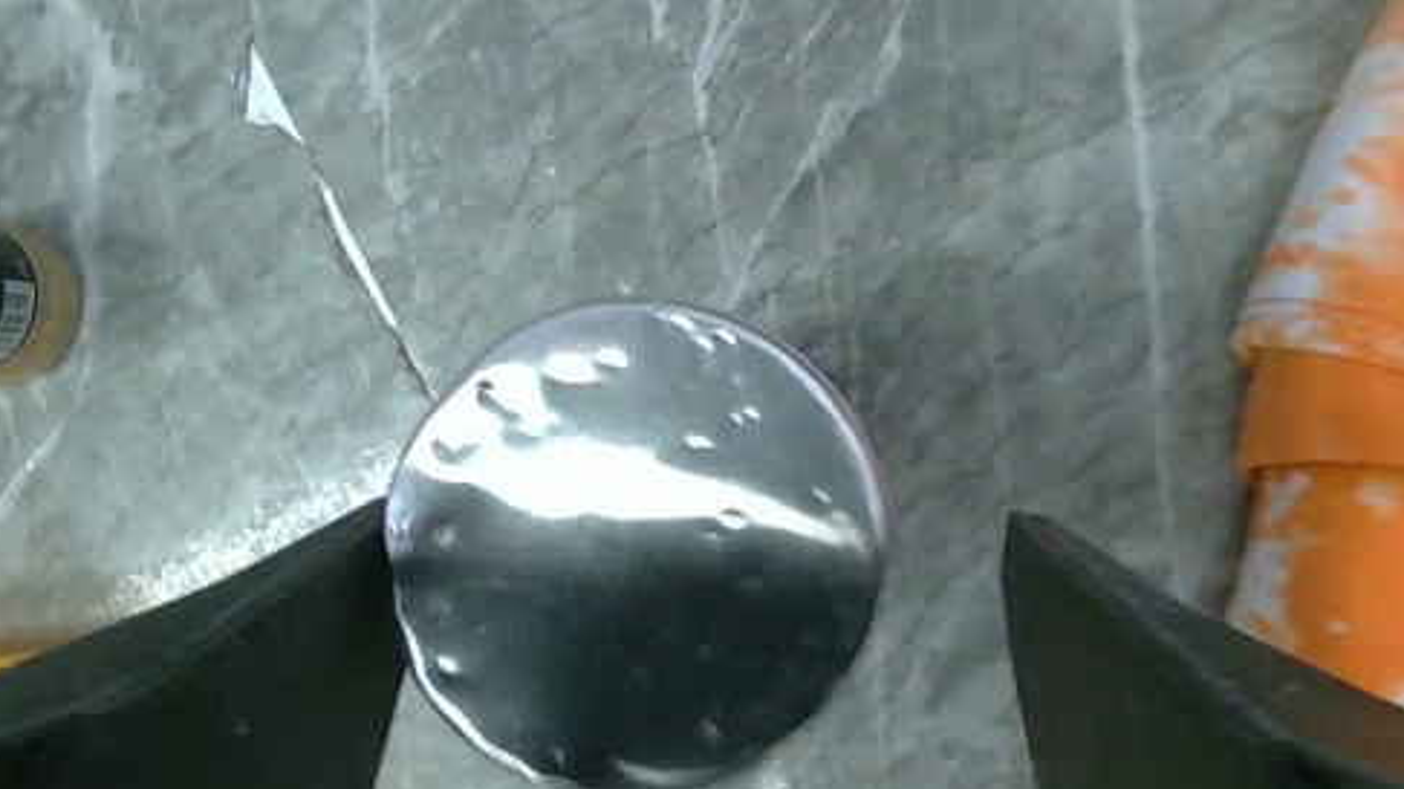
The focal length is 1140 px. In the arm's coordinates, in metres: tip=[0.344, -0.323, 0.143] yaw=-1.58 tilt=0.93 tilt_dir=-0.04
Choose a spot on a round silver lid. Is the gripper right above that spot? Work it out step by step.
Round silver lid: at (637, 512)
Spot straight below the gripper: (713, 531)
Offset right in the image ≈ -0.009 m
Offset up in the image ≈ 0.004 m
Image right, in the arm's axes = (cos(yaw), sin(yaw)) = (cos(-1.58), sin(-1.58)) = (-0.009, -1.000)
Image up, in the arm's axes = (-sin(yaw), cos(yaw)) = (1.000, -0.009)
Move = offset right · image right + offset up · image up = -0.009 · (-0.009, -1.000) + 0.004 · (1.000, -0.009) = (0.004, 0.009) m
New position = tip + move = (0.344, -0.323) + (0.004, 0.009) = (0.348, -0.314) m
Length of the move = √(0.004² + 0.009²) = 0.010 m
Lined up (within 0.02 m)? 0.010 < 0.02, so yes
